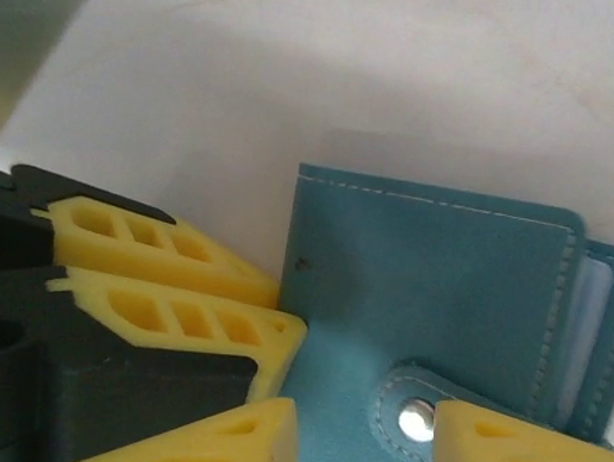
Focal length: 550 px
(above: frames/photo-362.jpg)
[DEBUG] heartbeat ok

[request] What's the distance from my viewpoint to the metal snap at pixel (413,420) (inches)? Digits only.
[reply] 4.9
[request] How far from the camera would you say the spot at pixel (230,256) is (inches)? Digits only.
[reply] 5.8
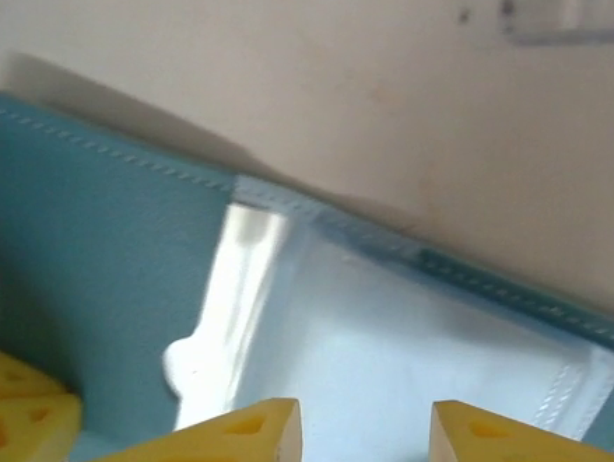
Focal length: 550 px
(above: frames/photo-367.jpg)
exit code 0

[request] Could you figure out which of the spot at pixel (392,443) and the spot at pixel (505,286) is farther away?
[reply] spot at pixel (392,443)
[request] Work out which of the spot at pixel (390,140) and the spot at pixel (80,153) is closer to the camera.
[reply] spot at pixel (390,140)
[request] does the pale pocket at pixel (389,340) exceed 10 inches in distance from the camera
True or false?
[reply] false
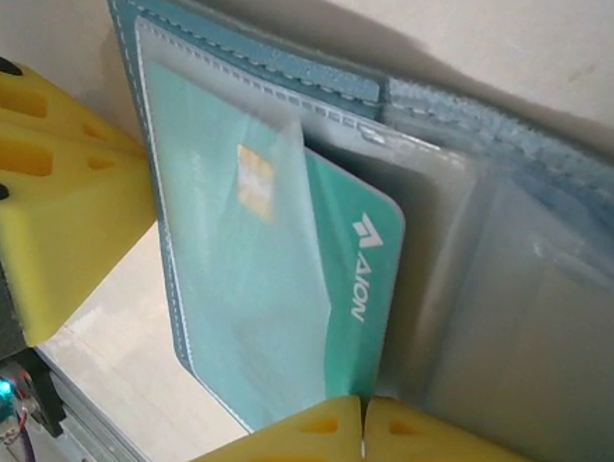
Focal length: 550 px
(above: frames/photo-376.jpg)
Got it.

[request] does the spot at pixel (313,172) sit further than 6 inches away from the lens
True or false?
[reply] false
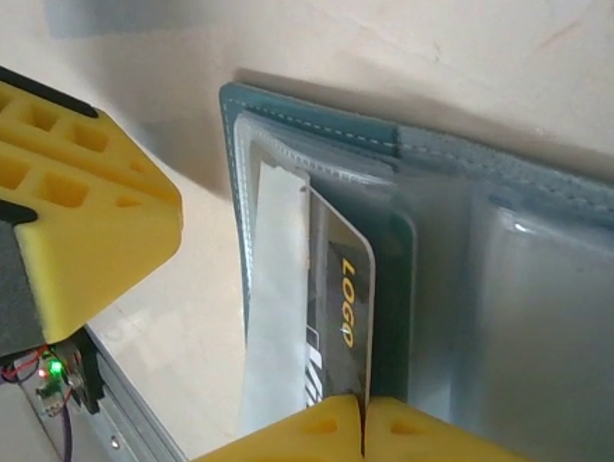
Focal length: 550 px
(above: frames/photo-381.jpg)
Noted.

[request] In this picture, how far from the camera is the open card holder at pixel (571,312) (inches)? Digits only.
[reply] 2.9
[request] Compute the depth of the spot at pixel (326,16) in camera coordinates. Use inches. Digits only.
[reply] 4.1
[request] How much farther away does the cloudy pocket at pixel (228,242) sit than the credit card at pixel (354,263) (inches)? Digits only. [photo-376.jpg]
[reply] 0.9
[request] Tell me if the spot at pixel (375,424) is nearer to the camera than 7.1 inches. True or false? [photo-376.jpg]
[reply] true
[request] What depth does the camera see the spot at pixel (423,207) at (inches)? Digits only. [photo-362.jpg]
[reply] 4.7
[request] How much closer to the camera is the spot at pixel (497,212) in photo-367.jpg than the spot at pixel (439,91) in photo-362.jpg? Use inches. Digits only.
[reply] 0.9
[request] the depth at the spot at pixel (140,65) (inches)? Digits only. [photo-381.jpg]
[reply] 7.0
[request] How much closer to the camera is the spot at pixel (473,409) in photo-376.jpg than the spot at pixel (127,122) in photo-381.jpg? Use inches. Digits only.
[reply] 4.7
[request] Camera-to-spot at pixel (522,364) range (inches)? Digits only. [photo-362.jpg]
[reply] 4.4
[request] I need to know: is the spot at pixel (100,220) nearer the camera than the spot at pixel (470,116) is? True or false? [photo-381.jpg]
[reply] false
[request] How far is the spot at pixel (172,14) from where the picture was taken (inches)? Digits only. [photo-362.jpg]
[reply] 6.4
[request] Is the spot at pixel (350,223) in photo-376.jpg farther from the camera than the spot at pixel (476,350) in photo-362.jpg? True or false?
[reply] false
